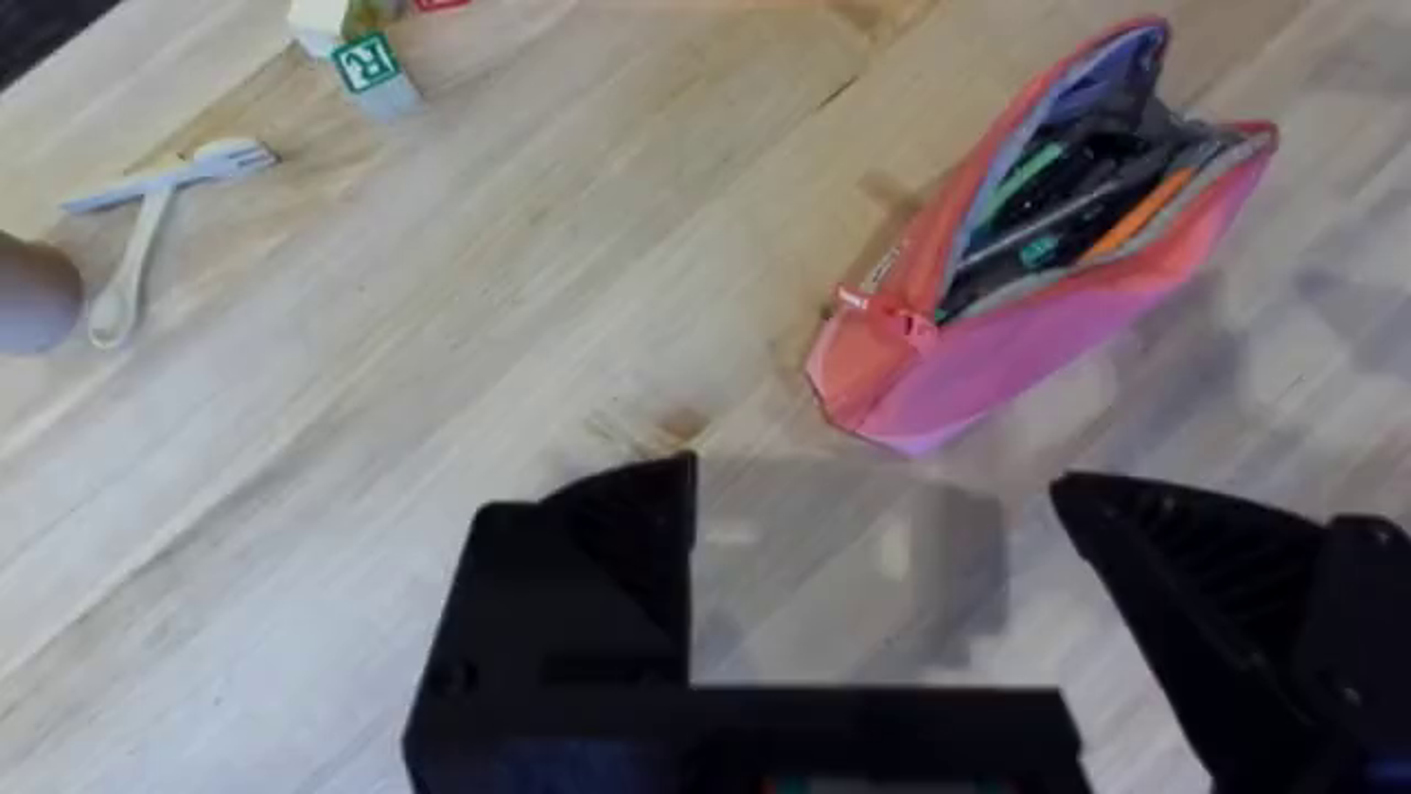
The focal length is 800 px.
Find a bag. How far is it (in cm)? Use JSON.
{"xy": [962, 338], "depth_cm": 32.5}
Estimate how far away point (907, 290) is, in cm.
33.0
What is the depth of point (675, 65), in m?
0.442
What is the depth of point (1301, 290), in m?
0.416
